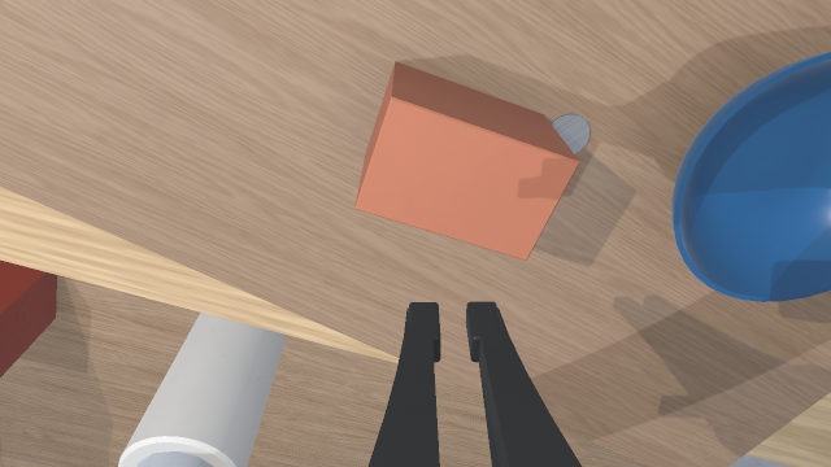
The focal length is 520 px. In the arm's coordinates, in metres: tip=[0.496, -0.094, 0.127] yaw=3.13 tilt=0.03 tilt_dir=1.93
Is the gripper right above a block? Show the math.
Block: pixel (462, 164)
Where the gripper would land: (438, 193)
Error right in the image ~ 0.010 m
Error up in the image ~ 0.013 m
Image right, in the arm's axes = (cos(yaw), sin(yaw)) = (cos(3.13), sin(3.13)) = (-1.000, 0.012)
Image up, in the arm's axes = (-sin(yaw), cos(yaw)) = (-0.012, -1.000)
Move = error right * image right + error up * image up = 0.010 * (-1.000, 0.012) + 0.013 * (-0.012, -1.000) = (-0.010, -0.013) m
Target = tip + move = (0.496, -0.094) + (-0.010, -0.013) = (0.486, -0.107) m
Length of the move = sqrt((-0.010)**2 + (-0.013)**2) = 0.016 m
Lined up (within 0.02 m)? 0.016 < 0.02, so yes
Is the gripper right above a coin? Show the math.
Coin: pixel (573, 130)
Where the gripper would land: (438, 193)
Error right in the image ~ 0.075 m
Error up in the image ~ 0.004 m
Image right, in the arm's axes = (cos(yaw), sin(yaw)) = (cos(3.13), sin(3.13)) = (-1.000, 0.012)
Image up, in the arm's axes = (-sin(yaw), cos(yaw)) = (-0.012, -1.000)
Move = error right * image right + error up * image up = 0.075 * (-1.000, 0.012) + 0.004 * (-0.012, -1.000) = (-0.075, -0.003) m
Target = tip + move = (0.496, -0.094) + (-0.075, -0.003) = (0.421, -0.097) m
Length of the move = sqrt((-0.075)**2 + (-0.003)**2) = 0.075 m
Lined up (within 0.02 m)? 0.075 >= 0.02, so no
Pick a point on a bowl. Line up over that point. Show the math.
Bowl: pixel (761, 188)
Where the gripper would land: (438, 193)
Error right in the image ~ 0.185 m
Error up in the image ~ -0.031 m
Image right, in the arm's axes = (cos(yaw), sin(yaw)) = (cos(3.13), sin(3.13)) = (-1.000, 0.012)
Image up, in the arm's axes = (-sin(yaw), cos(yaw)) = (-0.012, -1.000)
Move = error right * image right + error up * image up = 0.185 * (-1.000, 0.012) + (-0.031) * (-0.012, -1.000) = (-0.185, 0.033) m
Target = tip + move = (0.496, -0.094) + (-0.185, 0.033) = (0.311, -0.061) m
Length of the move = sqrt((-0.185)**2 + 0.033**2) = 0.188 m
Lined up before the move (within 0.02 m)? 0.188 >= 0.02, so no
